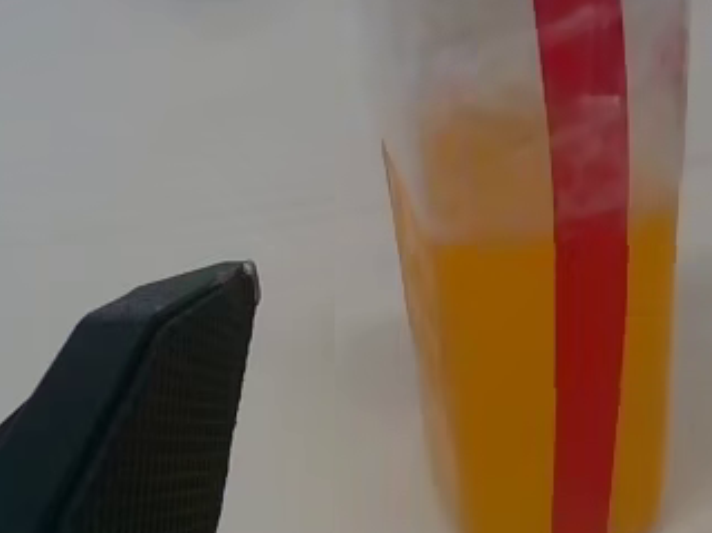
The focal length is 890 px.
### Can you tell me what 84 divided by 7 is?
84 divided by 7 is 12.

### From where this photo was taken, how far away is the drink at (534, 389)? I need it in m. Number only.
0.142

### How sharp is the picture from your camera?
The picture is rather soft, with the container looking blurry in places.

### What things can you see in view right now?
I can see a clear container of orange liquid with a red stripe, a pale surface, and a dark gripper finger.

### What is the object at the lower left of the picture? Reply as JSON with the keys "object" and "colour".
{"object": "gripper finger", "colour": "black"}

